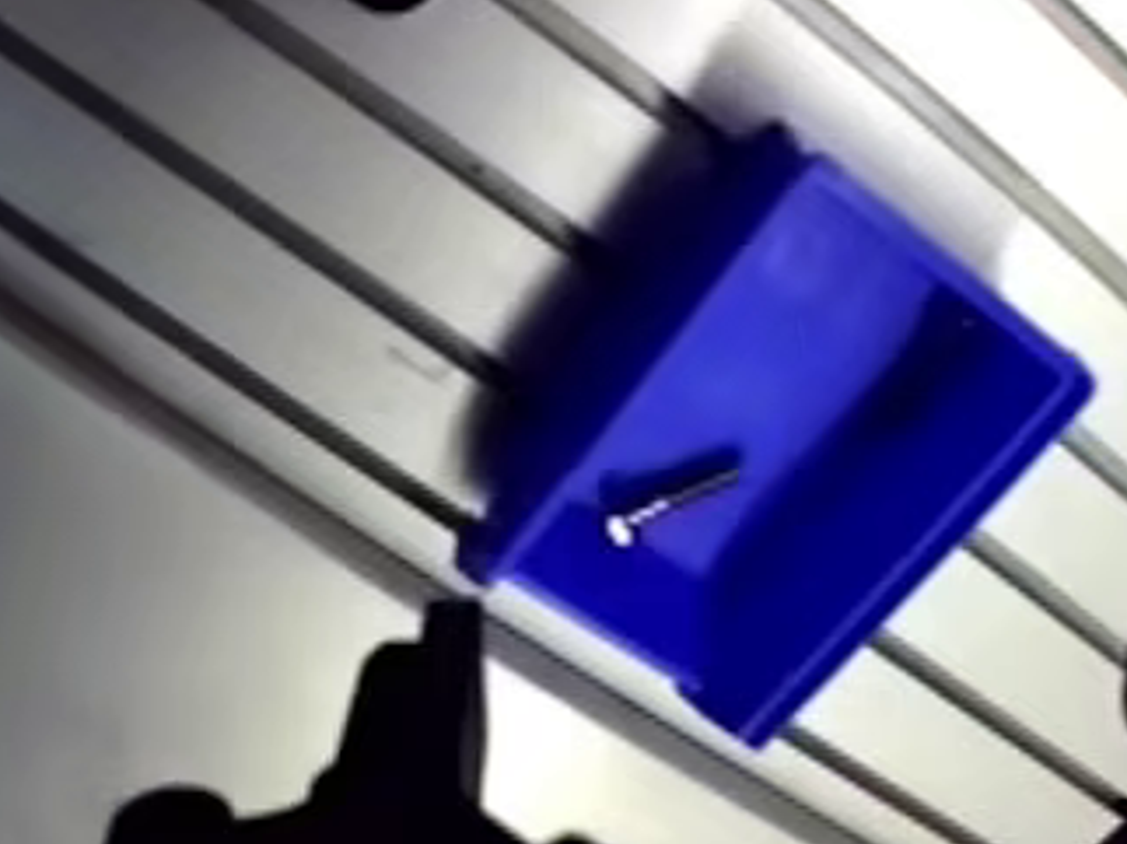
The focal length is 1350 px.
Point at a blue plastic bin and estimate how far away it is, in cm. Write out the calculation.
Position in the image: (624, 635)
Edges: (585, 315), (919, 586)
Size in pixels = √((919 − 585)² + (586 − 315)²) = 430 px
Physical size ≈ 13.2 cm
Depth = focal length × physical size / size in pixels = 1350 × 13.2 / 430 = 41.4 cm
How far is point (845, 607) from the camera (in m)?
0.387
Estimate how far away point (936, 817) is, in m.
0.510
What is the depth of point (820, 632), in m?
0.391
